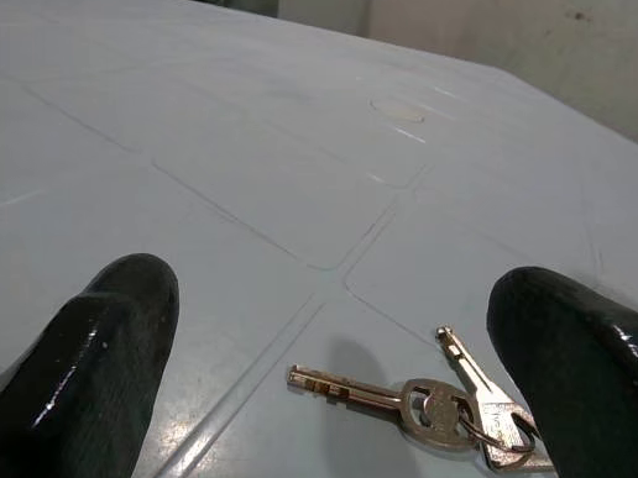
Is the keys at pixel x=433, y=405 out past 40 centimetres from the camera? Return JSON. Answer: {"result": false}
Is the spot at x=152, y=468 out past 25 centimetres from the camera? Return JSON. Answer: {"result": false}
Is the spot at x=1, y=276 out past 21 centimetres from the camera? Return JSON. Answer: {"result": false}
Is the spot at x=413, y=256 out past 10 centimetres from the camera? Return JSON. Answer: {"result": true}
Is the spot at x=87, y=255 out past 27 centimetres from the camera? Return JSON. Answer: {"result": false}
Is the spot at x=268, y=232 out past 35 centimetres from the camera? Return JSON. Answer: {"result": false}
